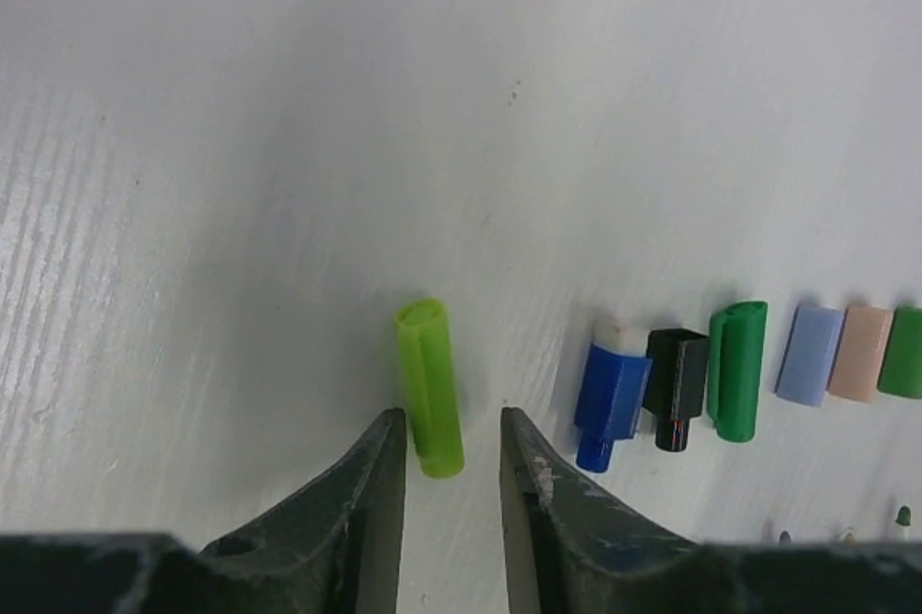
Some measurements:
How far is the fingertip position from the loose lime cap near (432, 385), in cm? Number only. 1.3
